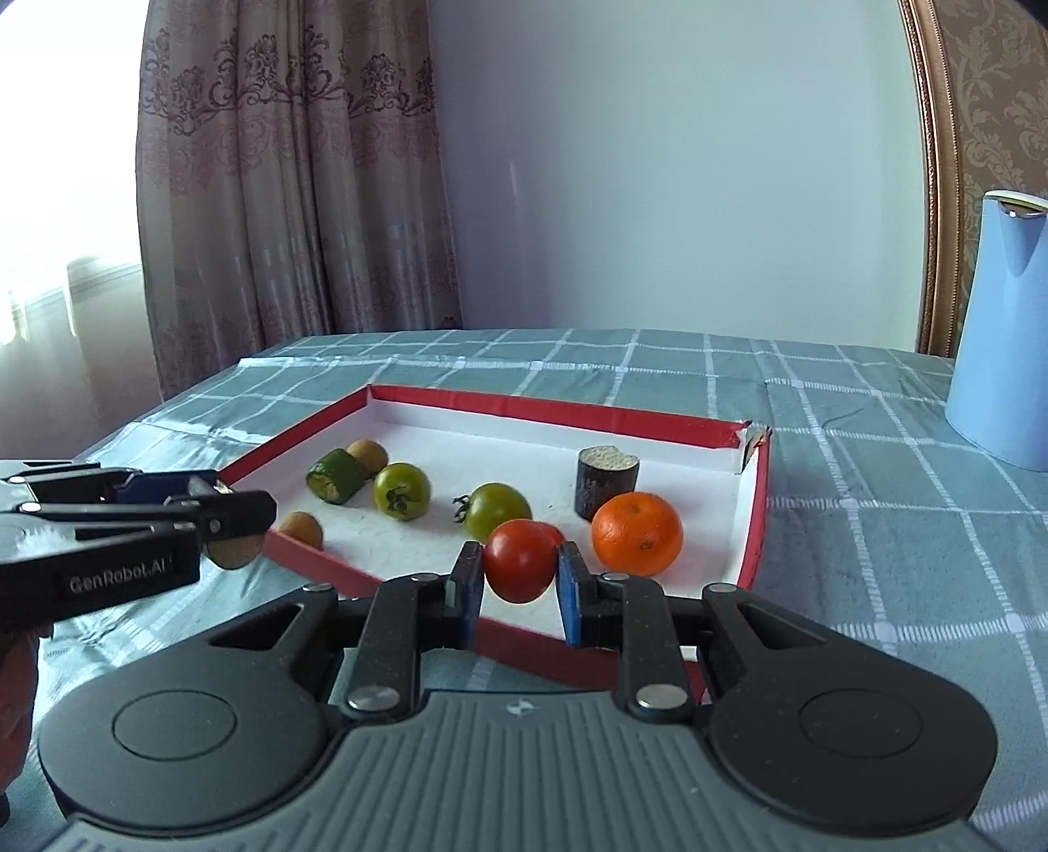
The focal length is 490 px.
Which way should the wrist shift in the image, left or right, to go from hovering above the green tomato near (401, 486) to hovering above the orange near (638, 533)?
[A] left
[B] right
B

If this photo is mirrored horizontally, which side of the green tomato near (401, 486) will the orange near (638, 533) be on, right or left?
[A] right
[B] left
B

To get the green tomato near (401, 486) sharp after focusing on the red tomato near (518, 551), would the focus have to move farther out?
[A] yes
[B] no
A

